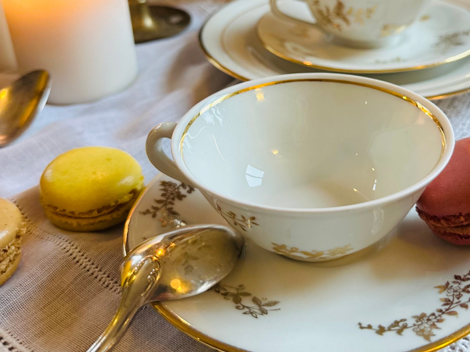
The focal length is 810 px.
Operator: What's the grasp width for the yellow macaron near (90, 188)? Answer in a sentence.
Robot: That'd be about 4.3 cm.
Operator: I'd like to know the width of the spoon bowl near (187, 259). Tell me briefly.
Robot: roughly 2.4 cm
Operator: Longest side of the white teacup near (309, 160) — how long? Tell me briefly.
Robot: Roughly 12.2 cm at its longest.
Operator: Find the depth of the white teacup near (309, 160). Tell me briefly.
Robot: 34.8 cm, roughly.
